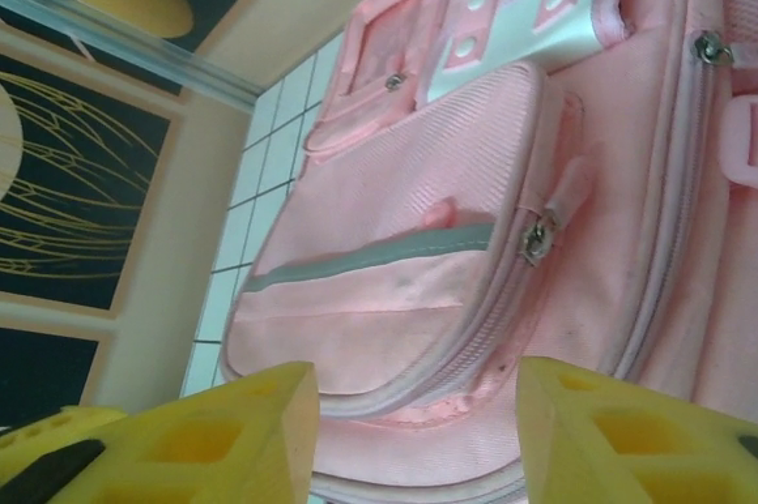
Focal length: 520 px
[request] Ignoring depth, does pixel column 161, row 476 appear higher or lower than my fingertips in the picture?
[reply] lower
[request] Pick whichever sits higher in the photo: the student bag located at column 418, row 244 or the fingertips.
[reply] the student bag located at column 418, row 244
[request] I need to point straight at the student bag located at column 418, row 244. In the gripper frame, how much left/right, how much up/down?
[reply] right: 0.2 cm, then down: 2.2 cm
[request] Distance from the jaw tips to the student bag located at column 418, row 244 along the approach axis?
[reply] 8.4 cm
